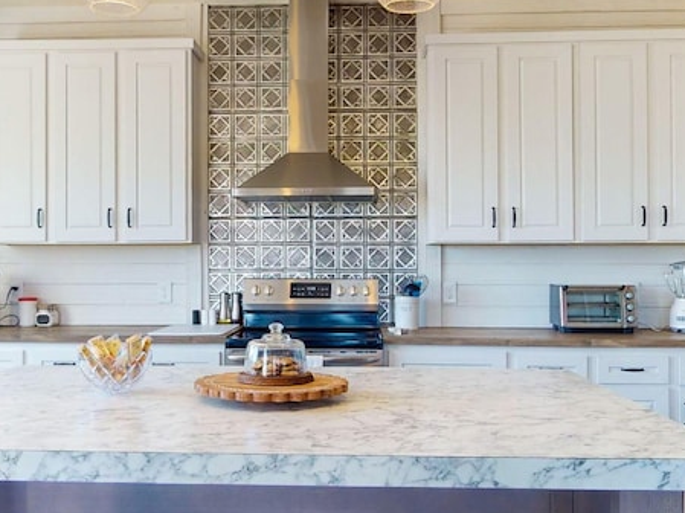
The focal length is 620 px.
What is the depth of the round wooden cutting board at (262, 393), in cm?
150.9
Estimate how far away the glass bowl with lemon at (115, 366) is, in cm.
163.7
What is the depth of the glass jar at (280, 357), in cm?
159.8
